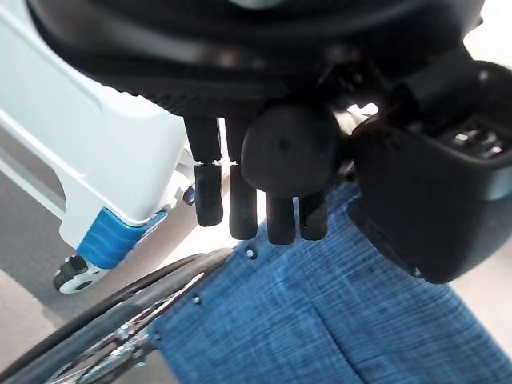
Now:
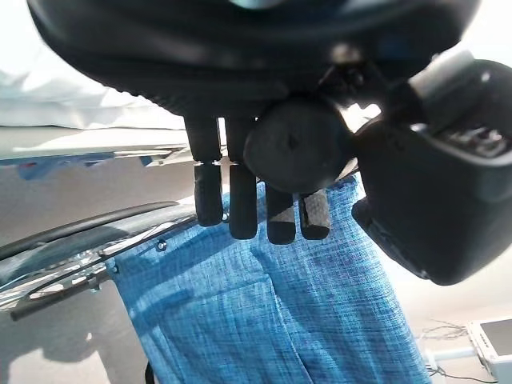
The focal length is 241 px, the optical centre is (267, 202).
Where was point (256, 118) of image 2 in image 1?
on the gripper
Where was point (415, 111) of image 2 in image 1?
on the gripper
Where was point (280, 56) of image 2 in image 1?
on the gripper
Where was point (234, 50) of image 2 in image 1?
on the gripper
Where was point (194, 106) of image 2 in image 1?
on the gripper
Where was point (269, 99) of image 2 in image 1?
on the gripper
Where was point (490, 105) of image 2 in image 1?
on the gripper
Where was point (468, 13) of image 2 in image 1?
on the gripper
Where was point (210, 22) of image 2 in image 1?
on the gripper
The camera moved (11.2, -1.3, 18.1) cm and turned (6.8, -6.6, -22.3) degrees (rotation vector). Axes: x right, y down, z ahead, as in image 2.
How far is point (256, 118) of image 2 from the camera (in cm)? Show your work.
Match in image 1: it moves with the camera, so can't triangulate
Depth by eye ≈ 7.4 cm
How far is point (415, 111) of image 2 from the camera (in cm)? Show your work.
Match in image 1: it moves with the camera, so can't triangulate
Depth by eye ≈ 5.4 cm
